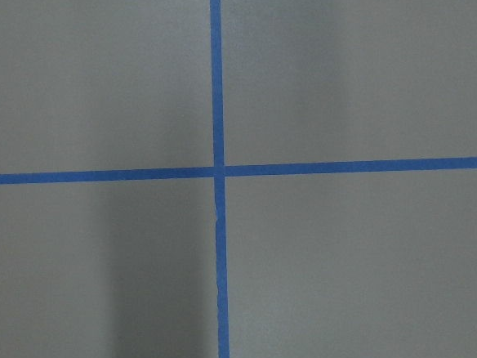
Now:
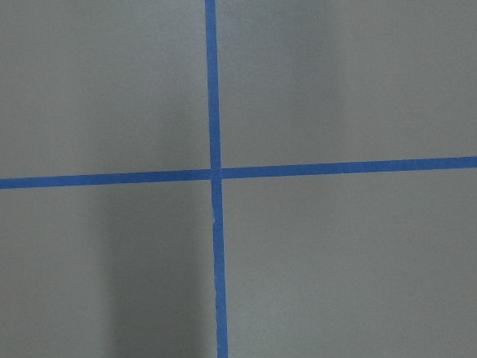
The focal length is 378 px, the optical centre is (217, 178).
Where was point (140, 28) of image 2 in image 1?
[145, 25]
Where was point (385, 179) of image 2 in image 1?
[389, 178]
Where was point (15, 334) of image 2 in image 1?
[18, 329]
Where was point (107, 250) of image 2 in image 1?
[109, 246]
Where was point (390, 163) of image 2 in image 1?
[395, 162]
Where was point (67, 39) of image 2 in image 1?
[72, 36]
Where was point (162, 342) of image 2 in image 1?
[164, 339]
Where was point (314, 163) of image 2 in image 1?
[317, 162]
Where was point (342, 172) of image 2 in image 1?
[346, 171]
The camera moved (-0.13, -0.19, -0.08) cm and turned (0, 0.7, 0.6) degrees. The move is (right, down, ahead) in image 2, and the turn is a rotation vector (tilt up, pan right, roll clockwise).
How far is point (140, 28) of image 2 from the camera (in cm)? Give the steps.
Same point in image 1: (145, 25)
Lens distortion: small
Corrected for the turn = (145, 25) rotated by (0, -0.7, -0.6) degrees = (139, 25)
Shift in y = 25 - 28 = -3 px, too small to triangulate
Depth by eye: about 36.9 cm
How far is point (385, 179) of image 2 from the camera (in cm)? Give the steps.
Same point in image 1: (389, 178)
Lens distortion: small
Corrected for the turn = (389, 178) rotated by (0, -0.7, -0.6) degrees = (383, 176)
Shift in y = 176 - 179 = -3 px, too small to triangulate
Depth by eye: about 34.9 cm
